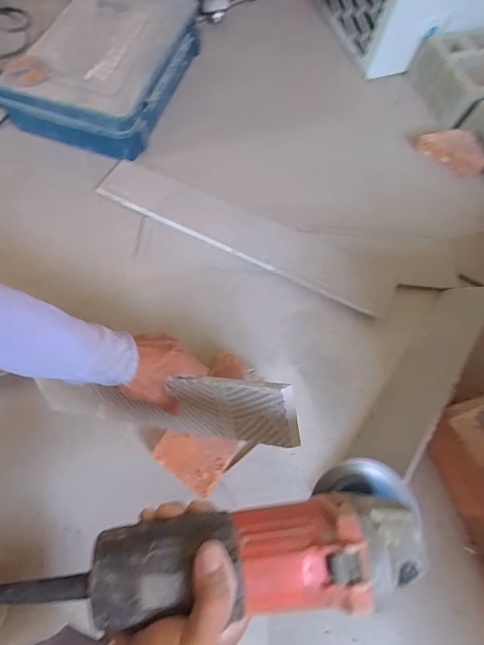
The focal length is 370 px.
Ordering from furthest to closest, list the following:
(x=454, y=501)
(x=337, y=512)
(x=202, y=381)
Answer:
(x=454, y=501) → (x=202, y=381) → (x=337, y=512)

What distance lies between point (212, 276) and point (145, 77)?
1.382 ft

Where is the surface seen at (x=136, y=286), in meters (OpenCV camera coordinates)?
(-0.197, -0.069, 0.654)

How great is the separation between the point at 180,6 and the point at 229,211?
22.56 inches

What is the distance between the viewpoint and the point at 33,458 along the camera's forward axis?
547mm

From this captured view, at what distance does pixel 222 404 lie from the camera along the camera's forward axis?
441 millimetres

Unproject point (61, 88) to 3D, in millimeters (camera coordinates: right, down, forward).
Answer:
(-357, -464, 651)

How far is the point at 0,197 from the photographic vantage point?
69.4 cm

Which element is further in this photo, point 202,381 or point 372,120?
point 372,120

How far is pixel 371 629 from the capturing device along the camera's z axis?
1.737ft

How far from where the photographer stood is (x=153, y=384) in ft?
1.33

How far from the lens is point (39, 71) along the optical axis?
2.096ft

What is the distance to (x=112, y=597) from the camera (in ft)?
0.81

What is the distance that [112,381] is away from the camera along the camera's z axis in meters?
0.39

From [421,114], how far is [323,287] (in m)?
0.52

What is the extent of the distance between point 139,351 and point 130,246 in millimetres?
343

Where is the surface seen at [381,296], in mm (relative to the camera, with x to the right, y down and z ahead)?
(244, -52, 683)

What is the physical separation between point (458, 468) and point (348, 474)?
30.6 centimetres

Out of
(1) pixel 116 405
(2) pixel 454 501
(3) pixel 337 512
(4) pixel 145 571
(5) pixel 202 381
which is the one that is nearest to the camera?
(4) pixel 145 571

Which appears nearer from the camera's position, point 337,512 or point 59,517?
point 337,512

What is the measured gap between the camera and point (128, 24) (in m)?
0.76

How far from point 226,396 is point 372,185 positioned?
62.3 cm

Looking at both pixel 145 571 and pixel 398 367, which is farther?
pixel 398 367
